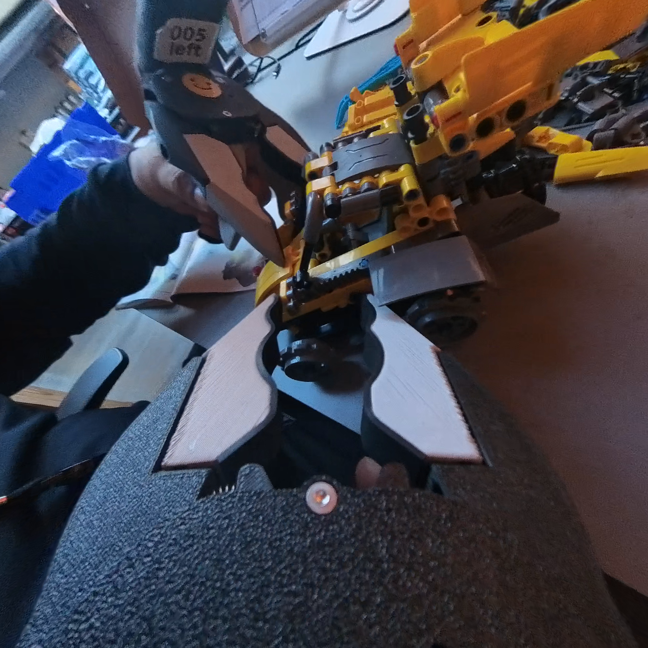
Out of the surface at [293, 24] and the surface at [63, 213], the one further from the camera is the surface at [293, 24].
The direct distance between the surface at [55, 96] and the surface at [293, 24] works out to 7113 millimetres.
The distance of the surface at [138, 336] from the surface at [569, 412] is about 2411 millimetres.
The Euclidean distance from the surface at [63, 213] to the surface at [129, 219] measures 64 millimetres.
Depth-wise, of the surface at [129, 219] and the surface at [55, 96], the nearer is the surface at [129, 219].
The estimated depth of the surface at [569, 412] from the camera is 114 millimetres.
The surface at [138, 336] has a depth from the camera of 2017 millimetres.
